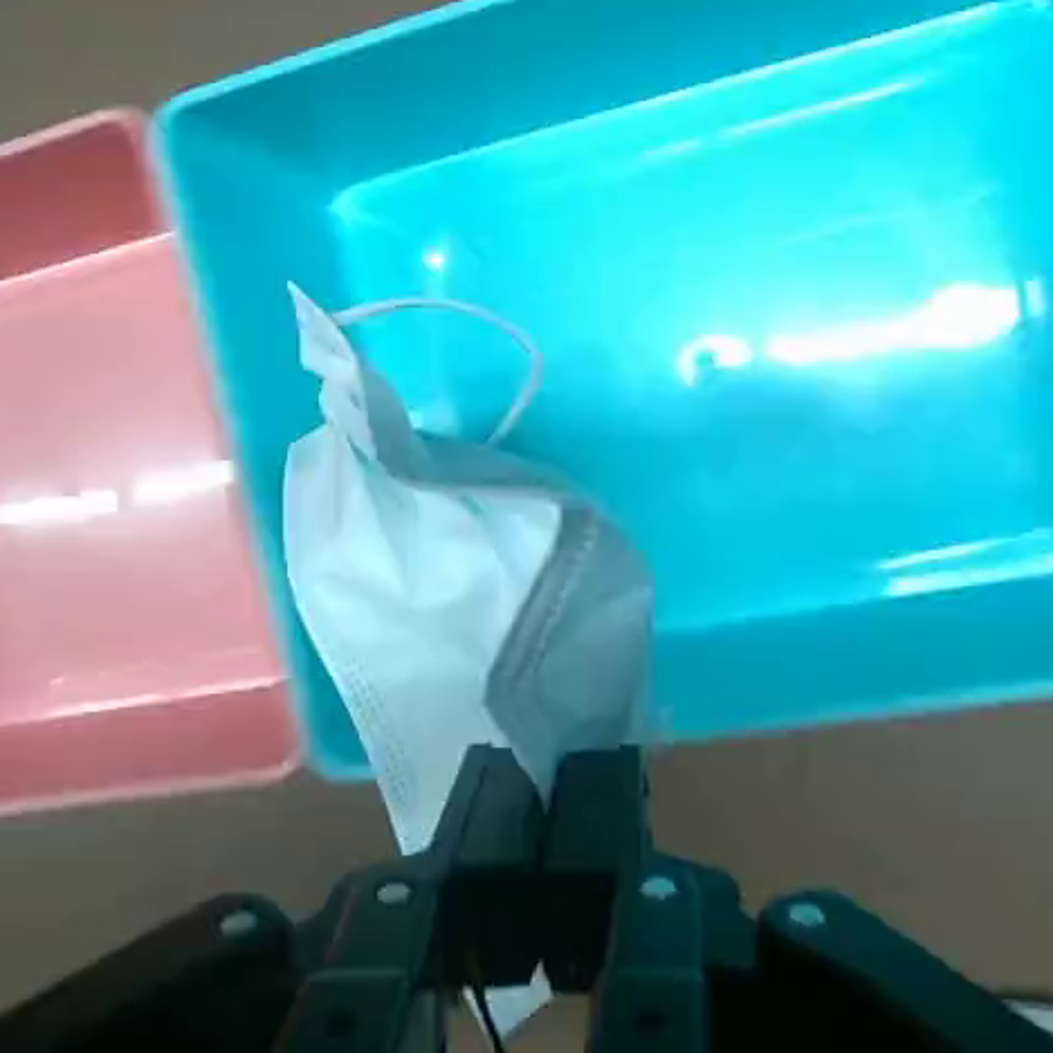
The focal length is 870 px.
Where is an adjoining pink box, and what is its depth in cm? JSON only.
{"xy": [79, 649], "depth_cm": 44.8}
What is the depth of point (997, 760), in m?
0.371
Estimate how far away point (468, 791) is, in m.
0.130
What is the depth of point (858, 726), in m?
0.382
